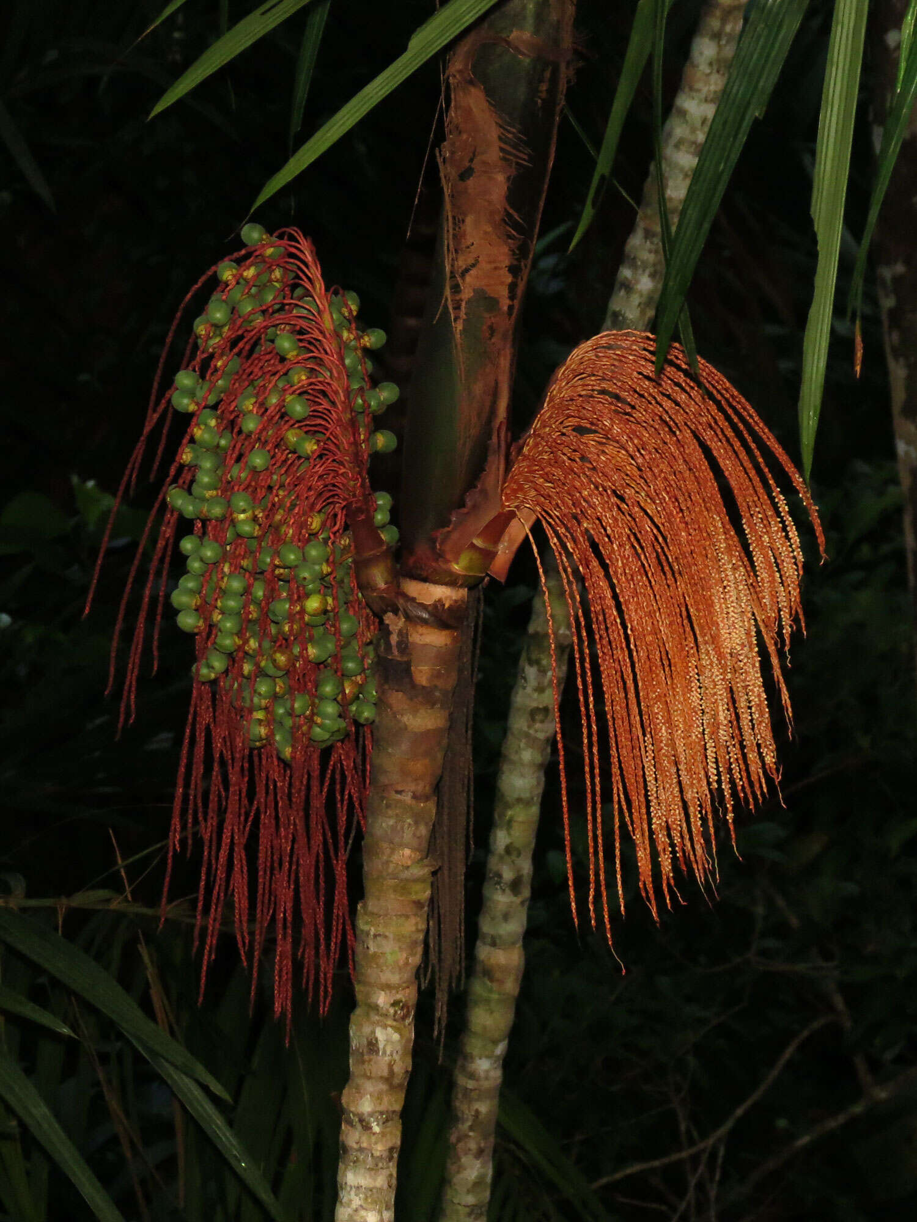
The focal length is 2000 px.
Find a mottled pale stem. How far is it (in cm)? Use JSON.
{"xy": [504, 909], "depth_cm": 141.2}
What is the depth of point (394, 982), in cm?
109.6
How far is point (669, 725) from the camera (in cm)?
102.5
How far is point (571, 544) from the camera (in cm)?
100.6
